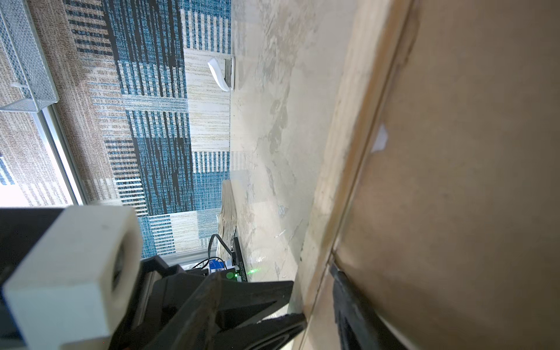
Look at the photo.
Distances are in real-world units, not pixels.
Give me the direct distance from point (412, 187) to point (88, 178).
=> 72.8 cm.
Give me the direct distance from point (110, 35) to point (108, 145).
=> 24.4 cm.
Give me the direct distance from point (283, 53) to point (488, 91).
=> 15.2 cm.
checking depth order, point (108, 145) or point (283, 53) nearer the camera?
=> Point (283, 53).
